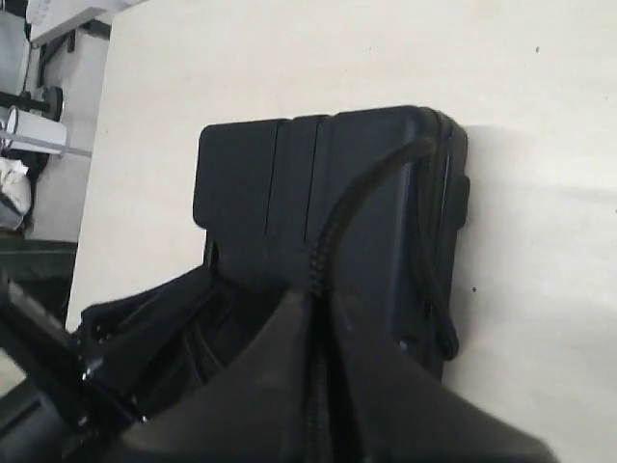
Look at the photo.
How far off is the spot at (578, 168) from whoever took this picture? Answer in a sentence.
The photo places the spot at (578, 168) at a depth of 24.8 cm.
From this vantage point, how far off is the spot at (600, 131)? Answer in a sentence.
The z-distance from the camera to the spot at (600, 131) is 24.3 cm.
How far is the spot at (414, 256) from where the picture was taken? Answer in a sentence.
Along the camera's viewing axis, the spot at (414, 256) is 23.1 cm out.
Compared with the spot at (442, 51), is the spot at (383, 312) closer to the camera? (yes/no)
Yes.
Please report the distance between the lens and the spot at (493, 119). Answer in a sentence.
Looking through the camera, the spot at (493, 119) is about 28.3 cm away.
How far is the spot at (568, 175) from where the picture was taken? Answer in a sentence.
The camera is separated from the spot at (568, 175) by 25.1 cm.
